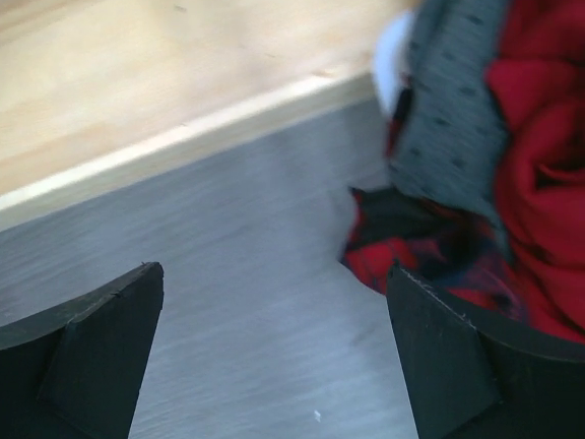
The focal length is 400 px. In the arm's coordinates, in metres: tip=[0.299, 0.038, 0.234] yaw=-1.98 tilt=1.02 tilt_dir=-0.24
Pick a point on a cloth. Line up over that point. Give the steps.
Cloth: pixel (545, 78)
Going straight down, the gripper lands at: (338, 278)
Offset right in the image ≈ 0.121 m
Offset up in the image ≈ 0.097 m
Image right, in the arm's axes = (cos(yaw), sin(yaw)) = (cos(-1.98), sin(-1.98)) = (-0.398, -0.917)
Image up, in the arm's axes = (-sin(yaw), cos(yaw)) = (0.917, -0.398)
Move = offset right × image right + offset up × image up = 0.121 × (-0.398, -0.917) + 0.097 × (0.917, -0.398) = (0.041, -0.150) m
Goal = tip + move = (0.299, 0.038) + (0.041, -0.150) = (0.340, -0.112) m
Length of the move = √(0.041² + (-0.150)²) = 0.156 m
Lined up to begin with (within 0.02 m)? 0.156 ≥ 0.02, so no
